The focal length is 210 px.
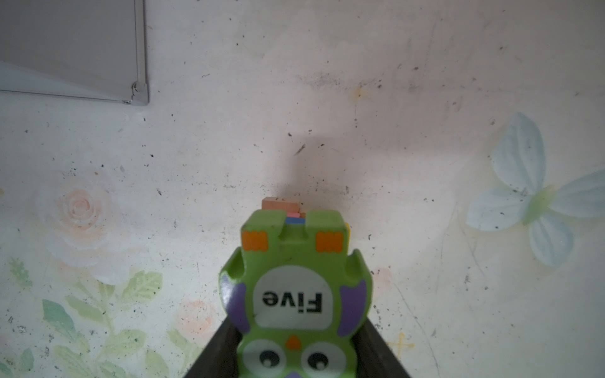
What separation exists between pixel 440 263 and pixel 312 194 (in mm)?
121

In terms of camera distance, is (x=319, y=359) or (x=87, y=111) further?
(x=87, y=111)

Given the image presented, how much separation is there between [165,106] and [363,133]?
0.543 ft

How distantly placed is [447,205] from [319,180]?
4.10 inches

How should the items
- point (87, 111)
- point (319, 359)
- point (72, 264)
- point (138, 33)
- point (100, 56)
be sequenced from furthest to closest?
point (72, 264), point (87, 111), point (138, 33), point (100, 56), point (319, 359)

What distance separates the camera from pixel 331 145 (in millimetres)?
173

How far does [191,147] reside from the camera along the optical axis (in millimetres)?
183

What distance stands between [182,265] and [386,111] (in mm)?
221

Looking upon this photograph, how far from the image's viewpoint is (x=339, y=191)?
17.8 centimetres

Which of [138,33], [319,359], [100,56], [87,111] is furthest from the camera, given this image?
[87,111]

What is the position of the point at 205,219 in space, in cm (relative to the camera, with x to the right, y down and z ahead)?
(-8.9, 2.6, 19.1)

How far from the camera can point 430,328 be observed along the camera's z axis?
18.8 centimetres

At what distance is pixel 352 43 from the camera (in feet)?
0.534

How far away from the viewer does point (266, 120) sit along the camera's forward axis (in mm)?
175

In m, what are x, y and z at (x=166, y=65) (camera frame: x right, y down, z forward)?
(-0.111, -0.094, 0.175)

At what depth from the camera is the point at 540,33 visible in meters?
0.154

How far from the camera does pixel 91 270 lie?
0.208 m

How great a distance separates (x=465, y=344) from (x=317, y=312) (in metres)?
0.201

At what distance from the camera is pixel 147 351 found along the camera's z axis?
8.52 inches

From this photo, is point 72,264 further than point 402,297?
Yes

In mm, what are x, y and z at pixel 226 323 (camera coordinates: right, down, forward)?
(-29, 47, 76)

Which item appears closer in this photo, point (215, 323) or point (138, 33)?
point (138, 33)
